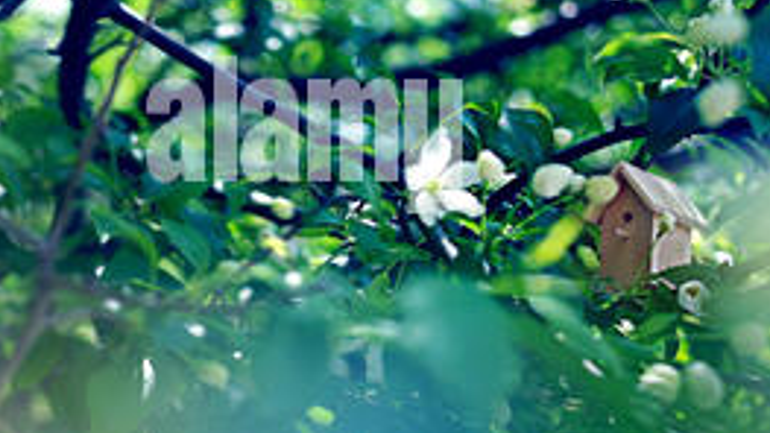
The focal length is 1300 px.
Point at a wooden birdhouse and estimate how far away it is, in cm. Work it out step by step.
Position in the image: (645, 226)
Endpoints: (628, 285), (657, 177)
Size in the image = √((657 - 628)² + (285 - 177)²) = 112 px
Actual size ≈ 5.9 cm
Depth = focal length · actual size / size in the image = 1300 · 5.9 / 112 = 68.5 cm
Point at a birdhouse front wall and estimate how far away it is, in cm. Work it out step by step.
Position in the image: (625, 238)
Endpoints: (625, 285), (628, 185)
Size in the image = √((628 - 625)² + (285 - 185)²) = 100 px
Actual size ≈ 5.3 cm
Depth = focal length · actual size / size in the image = 1300 · 5.3 / 100 = 68.9 cm
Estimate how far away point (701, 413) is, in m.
0.564
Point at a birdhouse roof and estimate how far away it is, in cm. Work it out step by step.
Position in the image: (660, 194)
Endpoints: (616, 165), (704, 223)
Size in the image = √((704 - 616)² + (223 - 165)²) = 105 px
Actual size ≈ 5.6 cm
Depth = focal length · actual size / size in the image = 1300 · 5.6 / 105 = 69.3 cm
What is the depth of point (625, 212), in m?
0.688
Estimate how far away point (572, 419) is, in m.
0.609
